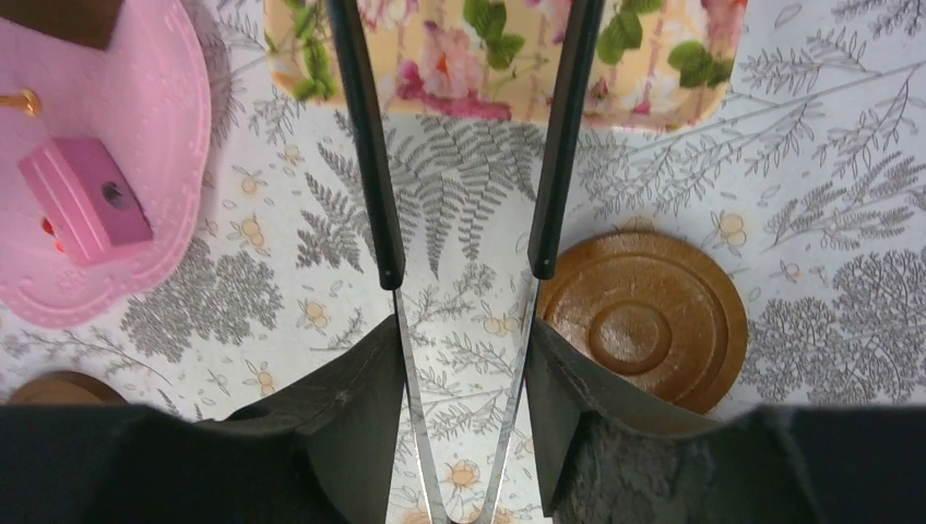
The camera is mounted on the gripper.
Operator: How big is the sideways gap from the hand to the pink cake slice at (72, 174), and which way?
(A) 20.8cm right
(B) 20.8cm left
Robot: (B)
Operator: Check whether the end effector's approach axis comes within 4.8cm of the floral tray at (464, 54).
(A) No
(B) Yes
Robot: (B)
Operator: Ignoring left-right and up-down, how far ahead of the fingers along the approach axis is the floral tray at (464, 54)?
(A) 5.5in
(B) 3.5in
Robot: (A)
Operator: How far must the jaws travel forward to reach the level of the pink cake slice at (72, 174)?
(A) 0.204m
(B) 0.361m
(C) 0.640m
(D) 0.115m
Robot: (D)
